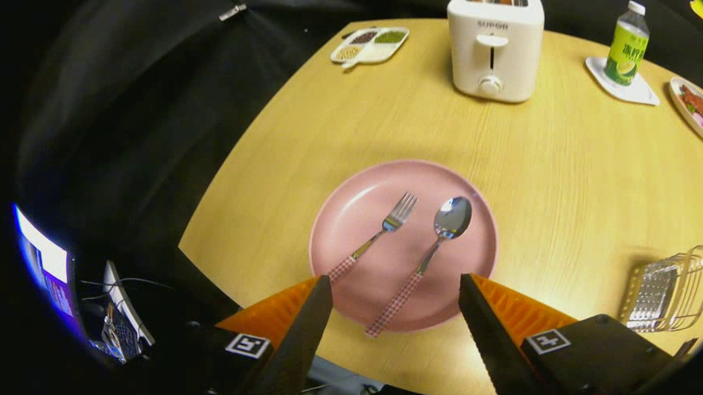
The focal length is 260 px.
Tell me the distance from the viewpoint to the fork at [377, 237].
A. 10.6 inches
B. 16.1 inches
C. 37.1 inches
D. 24.4 inches
Answer: A.
Given the wooden table at [581, 162] and the spot at pixel [559, 297], return the one closer to the camera.
A. the wooden table at [581, 162]
B. the spot at pixel [559, 297]
Answer: B.
Is the spot at pixel [404, 166] at less than 5 inches from the camera?
A. No
B. Yes
Answer: A.
So how far away from us is the toaster at [496, 44] in this picture?
A. 2.5 inches
B. 8.2 inches
C. 3.7 inches
D. 5.5 inches
Answer: B.
